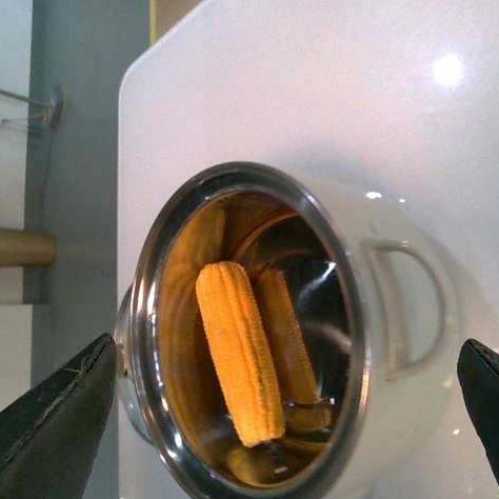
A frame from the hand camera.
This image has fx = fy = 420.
Q: Check: the corn at 228,310 lies to the left of the end effector?
A: Yep
Q: Check: the pot at 370,281 lies to the left of the end effector?
A: Nope
Q: depth from camera for the corn at 228,310
(Unit: inches)
A: The camera is 13 inches from the corn at 228,310.
Q: After a 2.7 inches push forward along its pointing axis, is the end effector still shy of the pot at 370,281?
A: Yep
